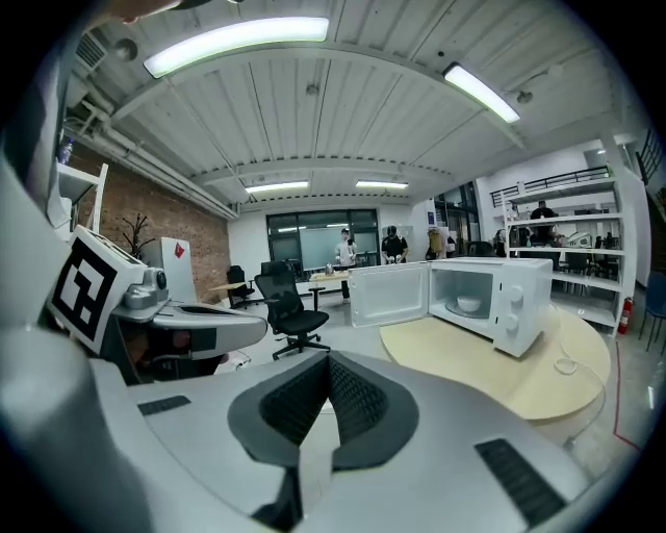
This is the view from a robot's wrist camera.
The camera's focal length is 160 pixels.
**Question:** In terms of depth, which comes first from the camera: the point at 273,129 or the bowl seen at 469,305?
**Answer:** Of the point at 273,129 and the bowl seen at 469,305, the lower depth value goes to the bowl seen at 469,305.

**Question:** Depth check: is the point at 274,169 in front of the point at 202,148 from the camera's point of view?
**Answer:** no

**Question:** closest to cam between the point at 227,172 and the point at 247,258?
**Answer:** For the point at 227,172 versus the point at 247,258, closer to the camera is the point at 227,172.

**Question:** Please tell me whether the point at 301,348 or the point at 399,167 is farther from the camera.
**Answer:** Between the point at 399,167 and the point at 301,348, the one that lies farther from the camera is the point at 399,167.

